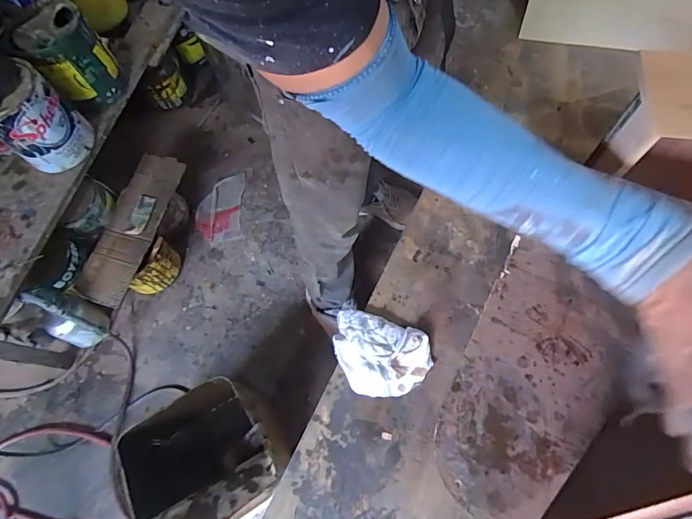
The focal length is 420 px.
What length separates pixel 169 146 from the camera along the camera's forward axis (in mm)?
1375

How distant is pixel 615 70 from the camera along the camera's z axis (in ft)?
4.54

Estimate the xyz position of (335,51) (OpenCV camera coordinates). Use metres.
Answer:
(-0.007, -0.132, 0.257)

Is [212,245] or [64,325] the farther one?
[212,245]

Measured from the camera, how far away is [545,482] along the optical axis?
0.65 metres

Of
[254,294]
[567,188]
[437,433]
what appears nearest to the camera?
[567,188]

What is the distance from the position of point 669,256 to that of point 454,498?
0.52 meters

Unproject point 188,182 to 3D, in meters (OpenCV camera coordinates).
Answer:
(-0.501, -0.249, 1.330)

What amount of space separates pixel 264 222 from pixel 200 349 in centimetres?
41.0

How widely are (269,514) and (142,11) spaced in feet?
4.35

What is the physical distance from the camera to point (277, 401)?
3.684 feet

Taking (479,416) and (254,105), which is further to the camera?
(254,105)

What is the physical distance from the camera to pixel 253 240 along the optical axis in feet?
4.26

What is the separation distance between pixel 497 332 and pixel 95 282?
0.96 m

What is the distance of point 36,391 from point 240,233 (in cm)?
69.2

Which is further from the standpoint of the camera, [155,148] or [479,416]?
[155,148]

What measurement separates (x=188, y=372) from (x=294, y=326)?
0.32 metres

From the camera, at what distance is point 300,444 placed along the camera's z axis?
70.0 centimetres

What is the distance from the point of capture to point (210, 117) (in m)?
1.47

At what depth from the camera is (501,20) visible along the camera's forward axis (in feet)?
4.96

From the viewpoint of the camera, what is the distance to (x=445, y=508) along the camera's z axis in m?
0.65

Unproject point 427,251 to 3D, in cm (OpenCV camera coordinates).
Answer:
(15.2, -1.9, 79.2)

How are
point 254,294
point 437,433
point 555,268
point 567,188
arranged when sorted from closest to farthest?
point 567,188 < point 437,433 < point 555,268 < point 254,294
